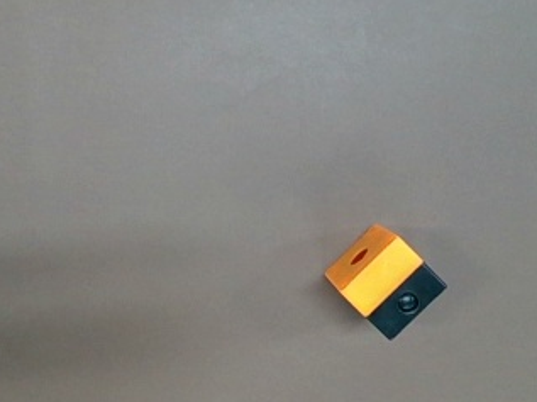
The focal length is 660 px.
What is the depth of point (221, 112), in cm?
63.6
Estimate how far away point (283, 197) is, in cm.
64.4
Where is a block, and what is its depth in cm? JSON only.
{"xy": [380, 275], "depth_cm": 57.4}
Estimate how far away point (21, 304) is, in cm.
66.0
